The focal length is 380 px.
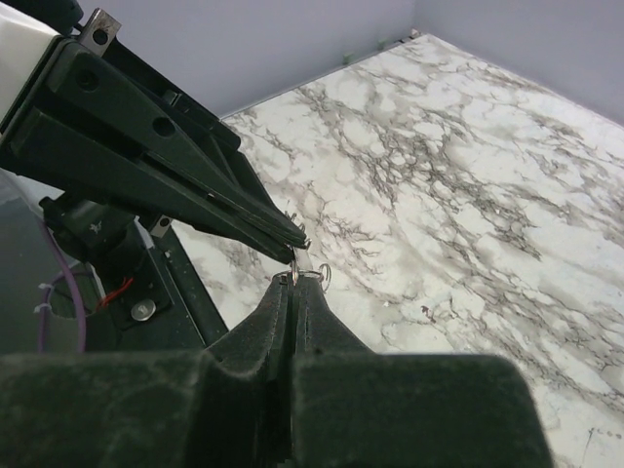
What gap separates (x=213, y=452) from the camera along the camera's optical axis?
4.1 cm

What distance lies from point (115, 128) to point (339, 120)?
587 millimetres

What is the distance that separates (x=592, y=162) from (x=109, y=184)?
682 mm

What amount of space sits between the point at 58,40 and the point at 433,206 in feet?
1.626

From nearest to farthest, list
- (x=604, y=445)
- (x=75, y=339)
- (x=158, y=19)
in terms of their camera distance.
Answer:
(x=604, y=445) < (x=75, y=339) < (x=158, y=19)

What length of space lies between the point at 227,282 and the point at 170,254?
10.9 centimetres

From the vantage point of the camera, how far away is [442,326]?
445mm

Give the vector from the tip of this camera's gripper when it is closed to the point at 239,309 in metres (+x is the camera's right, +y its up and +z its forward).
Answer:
(-0.089, -0.072, 0.330)

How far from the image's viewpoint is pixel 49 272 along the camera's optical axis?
53.6cm

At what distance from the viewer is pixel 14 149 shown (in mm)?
145

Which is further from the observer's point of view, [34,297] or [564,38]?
[564,38]

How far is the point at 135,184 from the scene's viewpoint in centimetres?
16.2

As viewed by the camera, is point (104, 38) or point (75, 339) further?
point (75, 339)

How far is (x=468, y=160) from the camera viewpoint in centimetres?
61.2

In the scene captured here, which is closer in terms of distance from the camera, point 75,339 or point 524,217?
point 75,339

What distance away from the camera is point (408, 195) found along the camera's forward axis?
575mm

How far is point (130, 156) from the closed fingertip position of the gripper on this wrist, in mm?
92

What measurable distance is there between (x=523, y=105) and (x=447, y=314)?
0.464 metres

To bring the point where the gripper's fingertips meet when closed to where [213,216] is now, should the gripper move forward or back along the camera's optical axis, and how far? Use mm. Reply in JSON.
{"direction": "forward", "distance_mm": 22}

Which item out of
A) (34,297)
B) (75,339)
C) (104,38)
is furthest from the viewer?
(34,297)

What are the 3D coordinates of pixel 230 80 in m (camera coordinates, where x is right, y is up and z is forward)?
(-0.168, 0.310, 0.755)

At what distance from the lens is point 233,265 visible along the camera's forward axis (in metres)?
0.520

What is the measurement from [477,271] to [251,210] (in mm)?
396

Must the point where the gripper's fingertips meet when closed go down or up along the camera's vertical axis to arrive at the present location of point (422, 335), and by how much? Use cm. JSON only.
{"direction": "down", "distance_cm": 9.5}

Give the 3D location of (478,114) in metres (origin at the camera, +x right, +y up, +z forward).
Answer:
(0.294, 0.220, 0.684)

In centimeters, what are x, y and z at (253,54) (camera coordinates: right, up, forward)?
(-12.0, 35.9, 74.7)

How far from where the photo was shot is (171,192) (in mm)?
167
